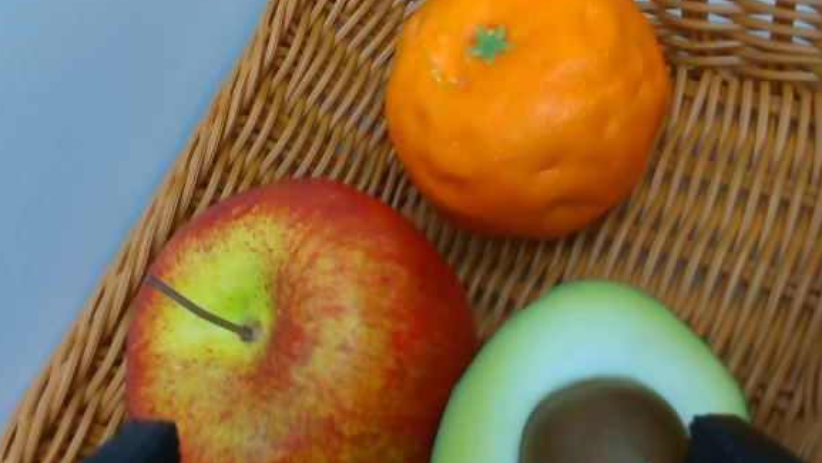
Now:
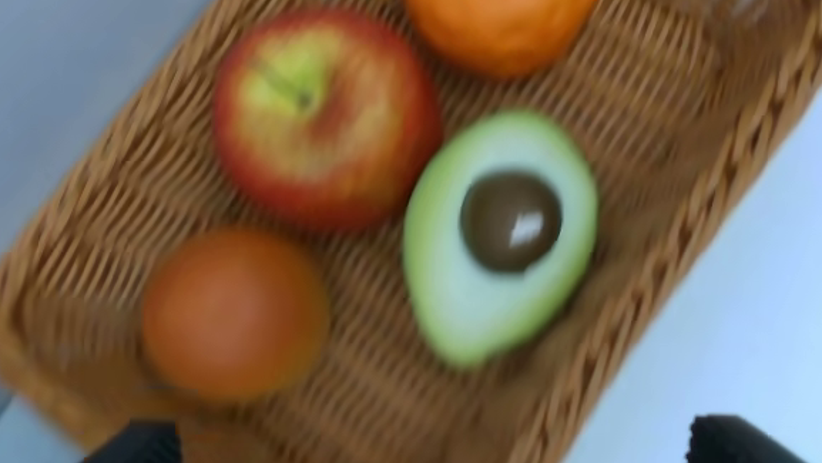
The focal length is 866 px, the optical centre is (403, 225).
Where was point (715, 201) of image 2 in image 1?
out of view
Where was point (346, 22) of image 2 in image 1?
[291, 202]
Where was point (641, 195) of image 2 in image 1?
[820, 377]
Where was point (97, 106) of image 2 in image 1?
out of view
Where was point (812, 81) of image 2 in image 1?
out of view
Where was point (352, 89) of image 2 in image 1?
[307, 300]
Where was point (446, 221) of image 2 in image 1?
out of view
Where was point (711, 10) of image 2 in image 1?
out of view
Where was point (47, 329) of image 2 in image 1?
out of view
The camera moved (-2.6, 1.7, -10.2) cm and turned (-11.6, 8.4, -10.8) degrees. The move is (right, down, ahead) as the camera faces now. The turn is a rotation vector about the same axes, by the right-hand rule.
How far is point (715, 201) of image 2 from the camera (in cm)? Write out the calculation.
Same point in image 1: out of view, so can't triangulate
Depth: about 25.6 cm
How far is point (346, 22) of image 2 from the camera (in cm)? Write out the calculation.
Same point in image 1: (291, 202)
Lens distortion: small
With the camera's turn undone = (291, 202) rotated by (11.6, -8.4, 10.8) degrees = (177, -14)
Shift in x = 177 - 346 = -169 px
Pixels from centre = 177 - 403 = -226 px
Depth = (focal length * move right - pixels from centre * move ahead) / shift = (866 * (-2.6) - (-226) * (-10.2)) / (-169) = (-2251.6 - 2305.2) / (-169) = -4556.8 / (-169) = 27.0 cm
